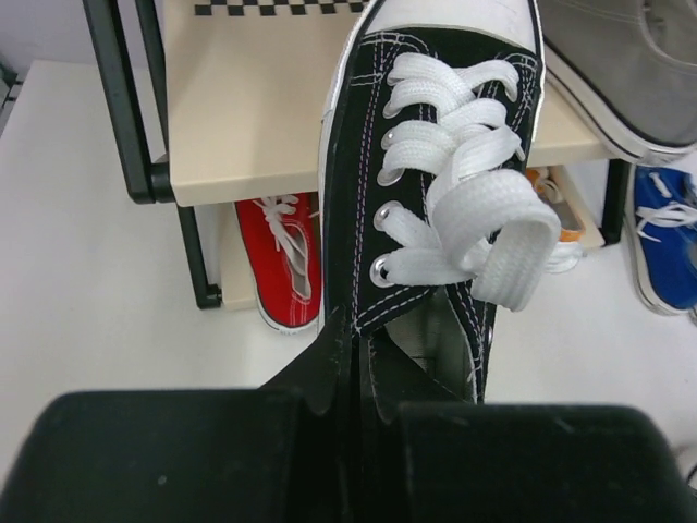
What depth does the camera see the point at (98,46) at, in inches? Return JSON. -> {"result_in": 9}
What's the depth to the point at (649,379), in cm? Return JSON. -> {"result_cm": 48}
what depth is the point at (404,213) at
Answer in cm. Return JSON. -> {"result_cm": 12}
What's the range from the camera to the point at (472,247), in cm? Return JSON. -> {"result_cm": 10}
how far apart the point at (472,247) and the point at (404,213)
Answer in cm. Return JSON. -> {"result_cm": 3}
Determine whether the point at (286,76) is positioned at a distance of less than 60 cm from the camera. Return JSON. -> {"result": true}
